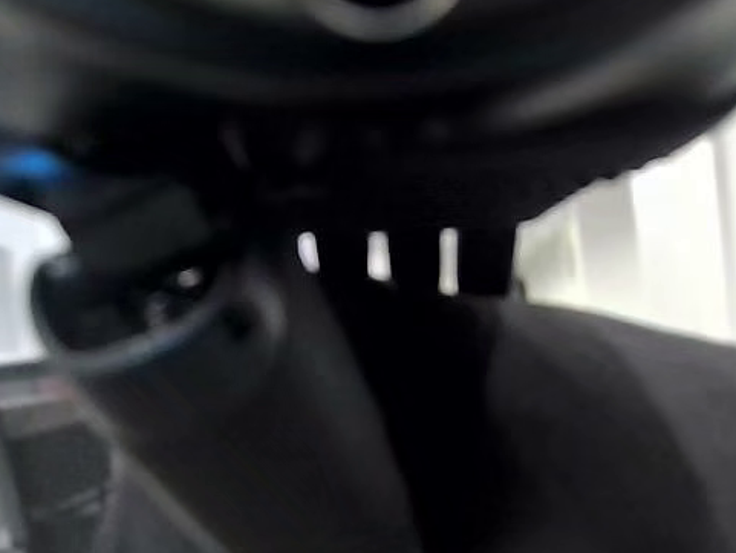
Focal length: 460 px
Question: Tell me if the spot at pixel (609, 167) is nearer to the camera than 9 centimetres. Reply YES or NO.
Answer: YES

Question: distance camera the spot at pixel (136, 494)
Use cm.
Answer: Approx. 10.0 centimetres

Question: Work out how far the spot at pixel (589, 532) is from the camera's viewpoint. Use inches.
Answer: Approx. 3.1 inches

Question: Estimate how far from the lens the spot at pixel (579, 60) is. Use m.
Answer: Approx. 0.051 metres

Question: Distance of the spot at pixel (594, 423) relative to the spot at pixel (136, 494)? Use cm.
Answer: Approx. 9.7 centimetres

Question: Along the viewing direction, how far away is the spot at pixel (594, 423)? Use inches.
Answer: Approx. 3.4 inches

